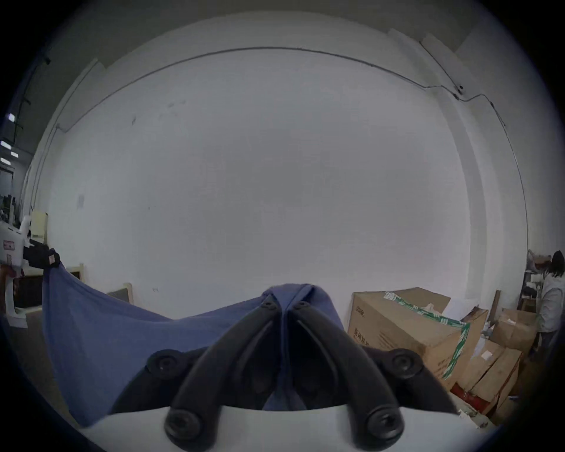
Looking through the camera, point 373,337 is about 23.2 inches away.
The range from the camera to point 209,260 is 34.8 inches.
Point 209,260 lies at a distance from point 281,192 of about 22.1 inches.
The distance between the lens and point 259,191 is 36.3 inches.
Measured in 3D, the distance from point 373,337 to point 259,191 is 37.7 inches.
The camera is separated from point 164,155 by 36.8 inches.
